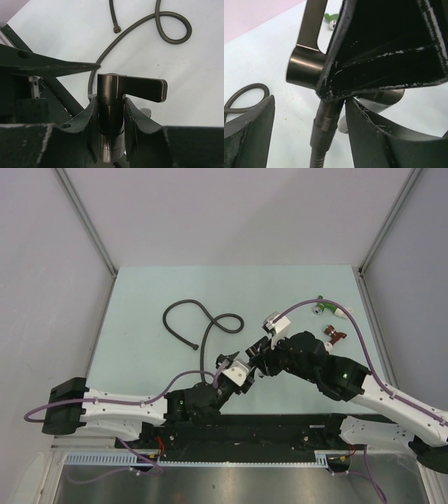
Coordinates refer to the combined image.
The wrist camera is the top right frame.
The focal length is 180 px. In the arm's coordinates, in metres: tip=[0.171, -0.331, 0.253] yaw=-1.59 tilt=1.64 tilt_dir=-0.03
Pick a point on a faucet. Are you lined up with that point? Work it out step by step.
Faucet: pixel (304, 65)
Where the gripper would land if lowered straight down: (310, 100)
Error right in the image ≈ 0.001 m
Error up in the image ≈ 0.007 m
Image right, in the arm's axes = (cos(yaw), sin(yaw)) = (cos(-1.59), sin(-1.59)) = (-0.019, -1.000)
Image up, in the arm's axes = (-sin(yaw), cos(yaw)) = (1.000, -0.019)
Move = error right × image right + error up × image up = 0.001 × (-0.019, -1.000) + 0.007 × (1.000, -0.019) = (0.007, -0.001) m
New position = tip + move = (0.171, -0.331) + (0.007, -0.001) = (0.178, -0.332) m
Length of the move = √(0.007² + (-0.001)²) = 0.007 m
Lined up (within 0.02 m)? 0.007 < 0.02, so yes
